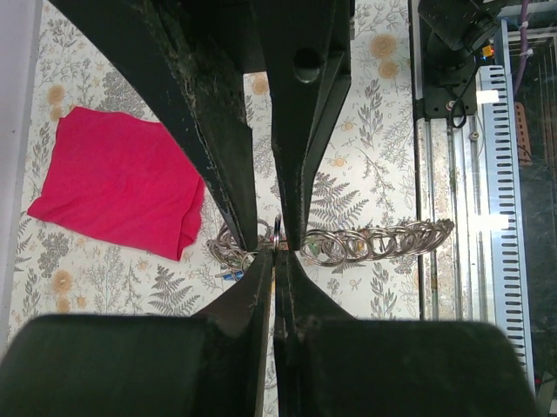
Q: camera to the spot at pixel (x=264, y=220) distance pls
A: 52.8 centimetres
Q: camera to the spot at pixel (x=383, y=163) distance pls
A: 50.0 centimetres
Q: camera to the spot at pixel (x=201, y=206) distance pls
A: 55.0 centimetres
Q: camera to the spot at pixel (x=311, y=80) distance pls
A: 8.9 centimetres
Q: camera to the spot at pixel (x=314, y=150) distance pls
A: 14.0 centimetres
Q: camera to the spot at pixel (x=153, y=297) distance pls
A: 55.1 centimetres
